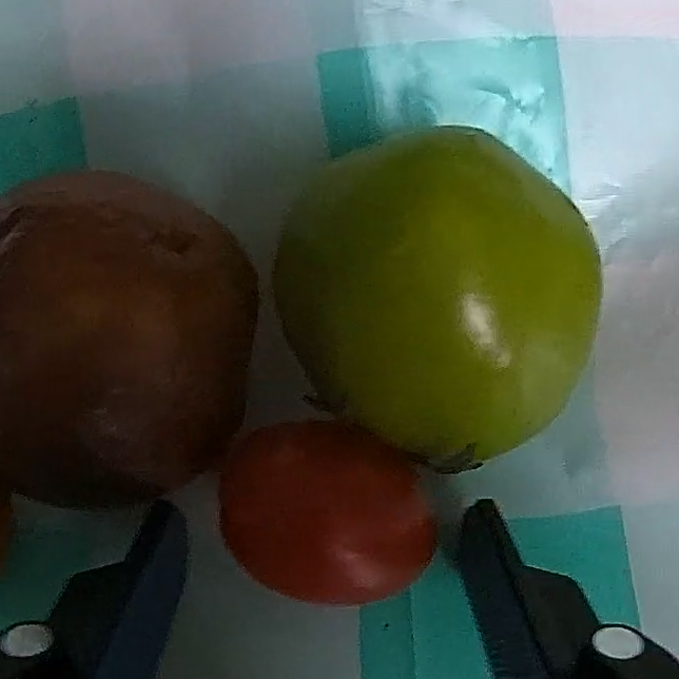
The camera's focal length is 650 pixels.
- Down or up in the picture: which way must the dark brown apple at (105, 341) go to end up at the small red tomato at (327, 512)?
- down
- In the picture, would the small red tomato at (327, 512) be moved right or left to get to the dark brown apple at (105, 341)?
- left
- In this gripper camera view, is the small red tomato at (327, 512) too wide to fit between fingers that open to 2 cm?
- yep
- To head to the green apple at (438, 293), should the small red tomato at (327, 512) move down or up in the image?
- up
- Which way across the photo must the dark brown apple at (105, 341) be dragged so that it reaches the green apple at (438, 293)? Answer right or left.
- right
